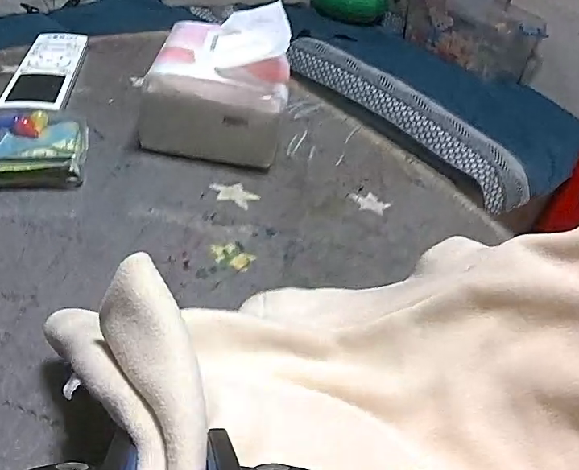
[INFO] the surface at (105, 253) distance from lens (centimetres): 28.0
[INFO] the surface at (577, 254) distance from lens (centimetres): 21.2
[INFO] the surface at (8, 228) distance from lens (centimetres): 27.8
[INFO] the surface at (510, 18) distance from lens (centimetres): 175.9
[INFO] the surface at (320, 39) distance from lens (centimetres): 176.0
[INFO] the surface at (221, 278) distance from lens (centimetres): 28.5
